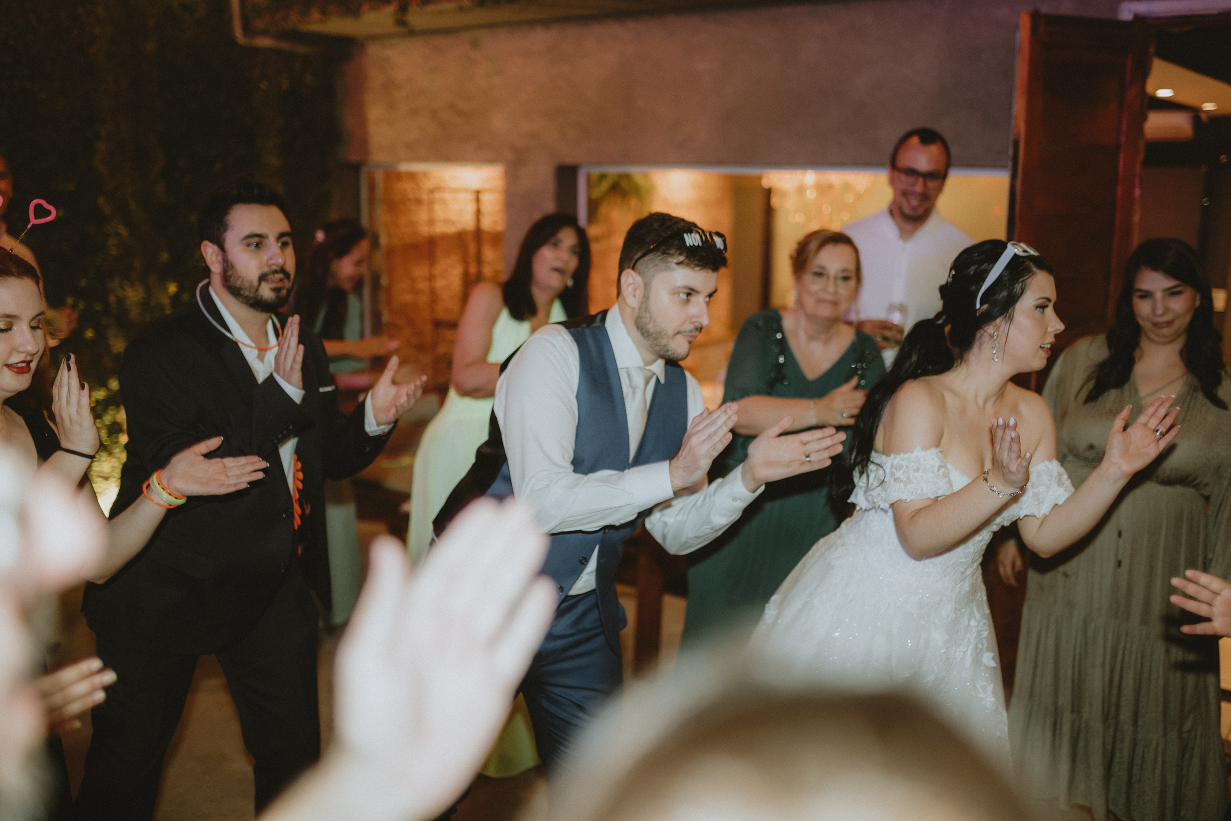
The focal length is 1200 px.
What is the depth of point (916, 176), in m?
2.997
